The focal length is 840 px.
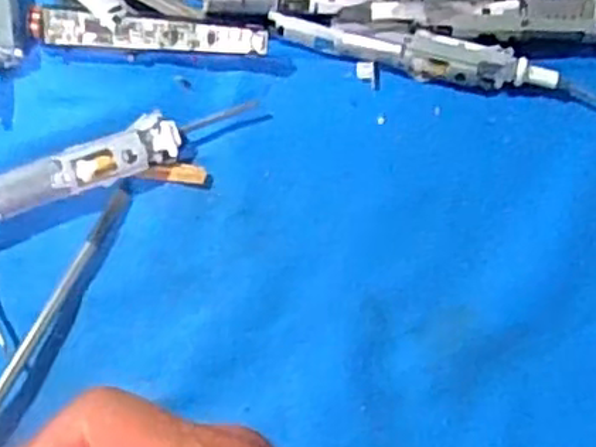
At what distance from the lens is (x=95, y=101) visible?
384 mm

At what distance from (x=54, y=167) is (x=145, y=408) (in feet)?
0.455

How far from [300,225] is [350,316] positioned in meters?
0.045

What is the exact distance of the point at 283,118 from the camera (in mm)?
382

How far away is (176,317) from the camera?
33.4 centimetres

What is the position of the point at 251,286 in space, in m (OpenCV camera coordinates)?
(-0.019, 0.025, 0.340)

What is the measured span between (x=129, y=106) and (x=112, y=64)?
2.7 cm

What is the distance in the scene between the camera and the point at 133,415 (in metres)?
0.242

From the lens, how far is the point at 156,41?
1.255ft

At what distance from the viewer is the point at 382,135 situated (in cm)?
37.7

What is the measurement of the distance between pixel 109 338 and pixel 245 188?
8.5cm

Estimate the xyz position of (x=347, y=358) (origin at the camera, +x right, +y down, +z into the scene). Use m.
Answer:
(0.019, 0.052, 0.326)

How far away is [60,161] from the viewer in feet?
1.139

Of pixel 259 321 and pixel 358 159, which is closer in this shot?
pixel 259 321

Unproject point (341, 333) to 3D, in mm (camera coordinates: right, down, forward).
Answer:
(17, 43, 331)

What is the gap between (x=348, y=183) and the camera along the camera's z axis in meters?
0.364

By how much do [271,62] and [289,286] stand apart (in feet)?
0.373

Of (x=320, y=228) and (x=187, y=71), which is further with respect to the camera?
(x=187, y=71)

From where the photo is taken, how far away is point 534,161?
0.368m

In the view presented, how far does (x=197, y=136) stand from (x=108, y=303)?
8.6cm
